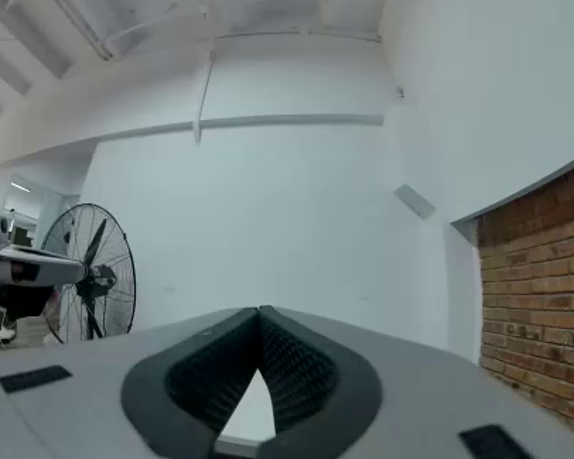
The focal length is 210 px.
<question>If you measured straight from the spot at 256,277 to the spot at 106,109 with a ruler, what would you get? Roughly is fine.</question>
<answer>2.2m</answer>
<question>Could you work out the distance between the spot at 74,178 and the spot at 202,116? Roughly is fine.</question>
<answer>1.7m</answer>
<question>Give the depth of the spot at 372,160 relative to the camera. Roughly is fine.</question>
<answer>1.3m</answer>
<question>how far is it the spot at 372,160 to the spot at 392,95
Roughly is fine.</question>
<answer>0.6m</answer>
